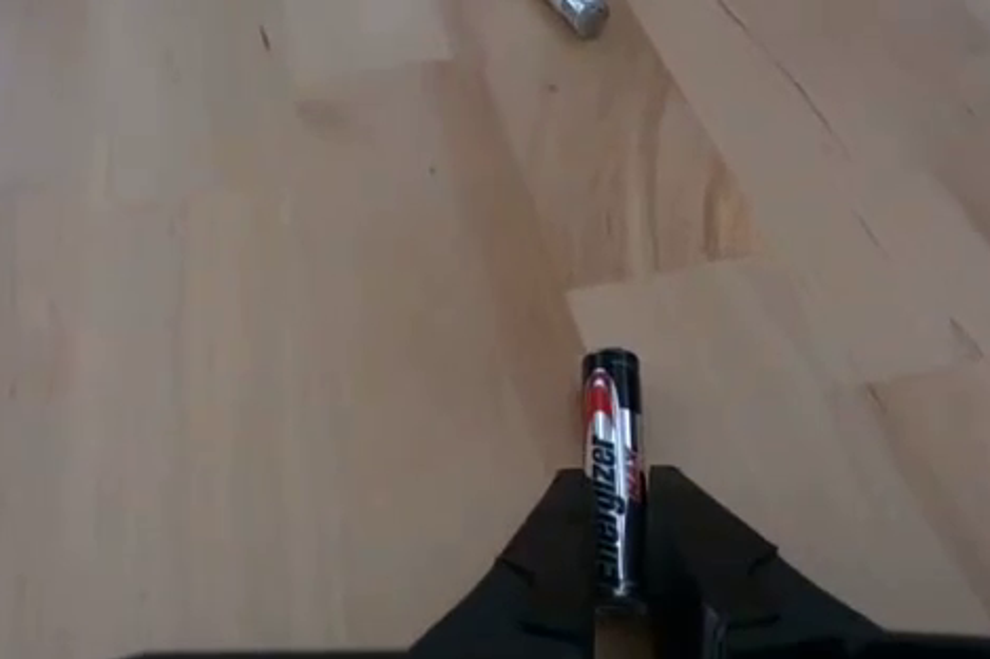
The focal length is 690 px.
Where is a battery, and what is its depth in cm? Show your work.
Pixel: (615, 450)
Endpoints: (609, 349), (622, 610)
Size in the image = sqrt((622 - 609)**2 + (610 - 349)**2) = 261 px
True size ~ 4.2 cm
Distance from the camera = focal length * true size / size in the image = 690 * 4.2 / 261 = 11.1 cm
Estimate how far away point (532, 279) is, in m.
0.137
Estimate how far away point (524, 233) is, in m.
0.144
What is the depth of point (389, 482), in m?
0.114
